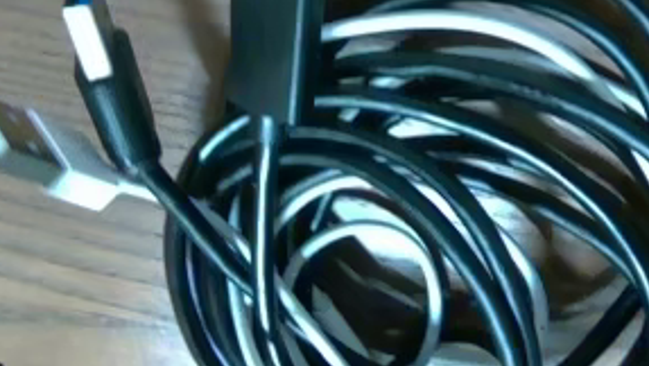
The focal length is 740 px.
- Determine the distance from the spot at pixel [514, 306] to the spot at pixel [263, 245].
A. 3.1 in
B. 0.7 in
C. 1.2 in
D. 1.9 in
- D
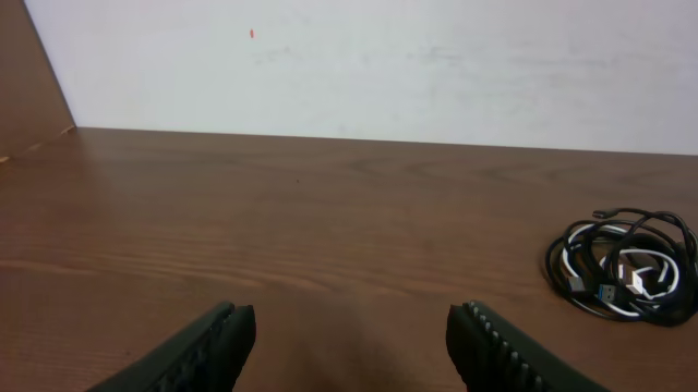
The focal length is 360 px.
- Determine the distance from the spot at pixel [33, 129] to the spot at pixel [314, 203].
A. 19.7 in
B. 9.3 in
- A
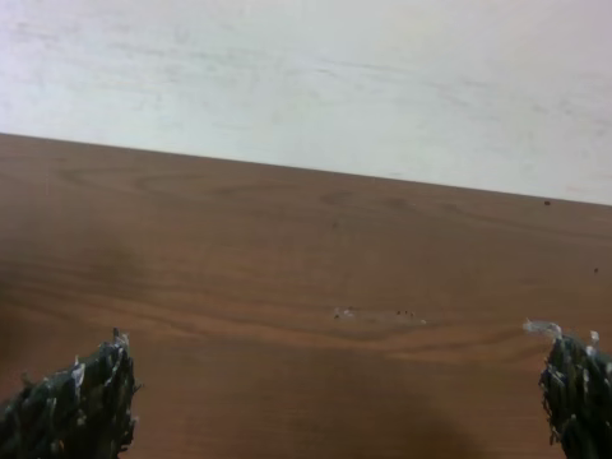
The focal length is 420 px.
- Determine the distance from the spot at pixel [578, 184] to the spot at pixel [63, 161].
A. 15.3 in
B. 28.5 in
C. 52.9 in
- B
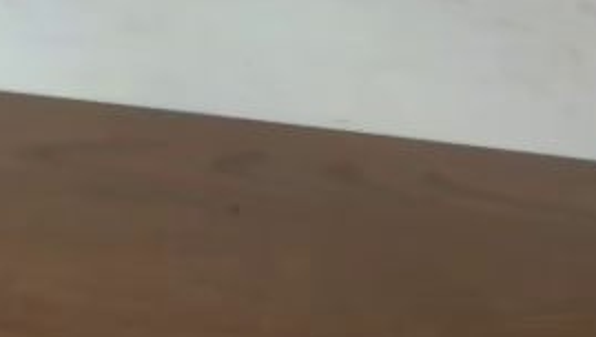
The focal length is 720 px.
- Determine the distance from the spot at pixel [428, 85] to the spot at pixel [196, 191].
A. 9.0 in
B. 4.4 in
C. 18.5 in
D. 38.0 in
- A
